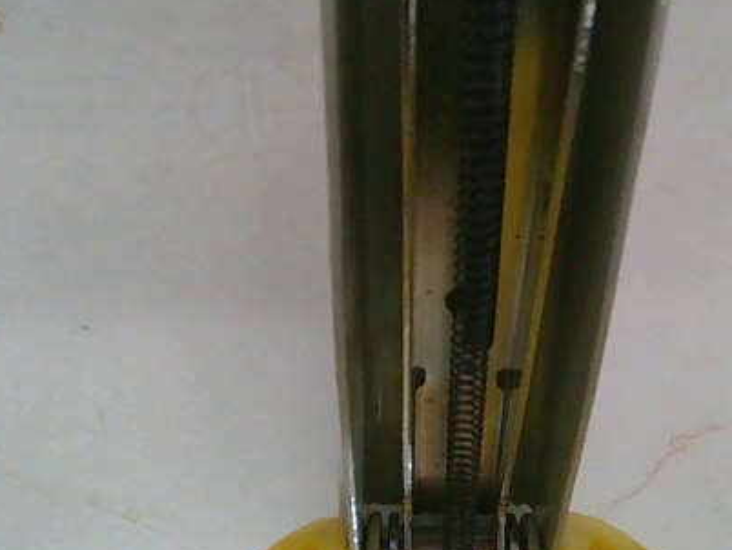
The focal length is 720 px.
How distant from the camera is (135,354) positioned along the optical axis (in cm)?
14.7

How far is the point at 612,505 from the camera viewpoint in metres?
0.158

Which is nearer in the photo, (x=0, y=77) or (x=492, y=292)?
(x=492, y=292)

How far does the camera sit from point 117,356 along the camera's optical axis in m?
0.147

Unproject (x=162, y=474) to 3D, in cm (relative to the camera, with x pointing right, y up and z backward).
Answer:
(-4.1, -4.1, -15.0)

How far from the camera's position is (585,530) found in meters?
0.082

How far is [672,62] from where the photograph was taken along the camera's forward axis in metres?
0.148

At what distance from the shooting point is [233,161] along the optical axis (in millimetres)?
144

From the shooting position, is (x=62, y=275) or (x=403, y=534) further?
(x=62, y=275)

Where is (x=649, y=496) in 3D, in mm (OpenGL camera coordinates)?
(66, -51, -158)

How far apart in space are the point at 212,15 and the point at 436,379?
0.097 m

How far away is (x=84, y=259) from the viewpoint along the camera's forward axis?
144mm

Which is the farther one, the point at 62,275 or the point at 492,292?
the point at 62,275

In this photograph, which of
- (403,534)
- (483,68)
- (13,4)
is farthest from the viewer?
(13,4)

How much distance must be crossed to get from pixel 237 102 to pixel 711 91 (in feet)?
0.328

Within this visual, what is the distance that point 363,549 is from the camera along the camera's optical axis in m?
0.082

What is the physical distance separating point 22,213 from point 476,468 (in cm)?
10.6

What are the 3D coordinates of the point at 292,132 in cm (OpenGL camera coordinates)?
(-1.4, 2.8, -14.5)

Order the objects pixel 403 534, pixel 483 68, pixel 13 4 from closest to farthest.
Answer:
1. pixel 483 68
2. pixel 403 534
3. pixel 13 4

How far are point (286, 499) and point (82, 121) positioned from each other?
0.085 metres

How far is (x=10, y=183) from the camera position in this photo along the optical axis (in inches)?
5.58

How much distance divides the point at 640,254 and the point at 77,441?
12.3 centimetres

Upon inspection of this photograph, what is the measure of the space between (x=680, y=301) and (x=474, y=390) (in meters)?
0.102
